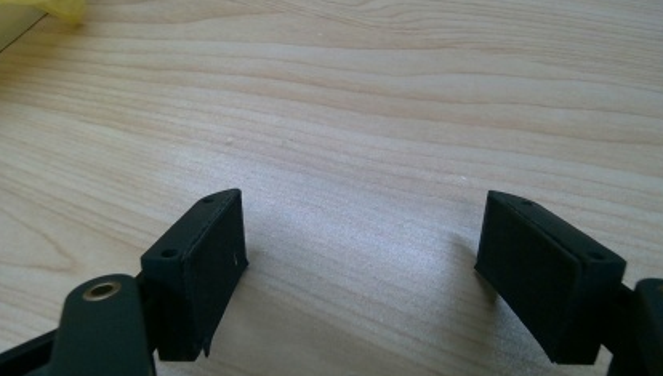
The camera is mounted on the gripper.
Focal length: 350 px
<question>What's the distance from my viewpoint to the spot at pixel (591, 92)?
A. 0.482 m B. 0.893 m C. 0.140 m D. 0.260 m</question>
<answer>C</answer>
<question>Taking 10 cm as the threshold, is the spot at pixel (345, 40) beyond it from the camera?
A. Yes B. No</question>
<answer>A</answer>
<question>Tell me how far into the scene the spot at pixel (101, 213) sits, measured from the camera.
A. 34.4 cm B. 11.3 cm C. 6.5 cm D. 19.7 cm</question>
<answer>B</answer>
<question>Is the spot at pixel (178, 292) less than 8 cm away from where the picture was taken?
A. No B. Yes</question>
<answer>B</answer>
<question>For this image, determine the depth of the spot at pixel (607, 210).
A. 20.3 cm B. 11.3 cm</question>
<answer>B</answer>
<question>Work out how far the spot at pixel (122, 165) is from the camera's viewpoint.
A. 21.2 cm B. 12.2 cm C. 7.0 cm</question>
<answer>B</answer>
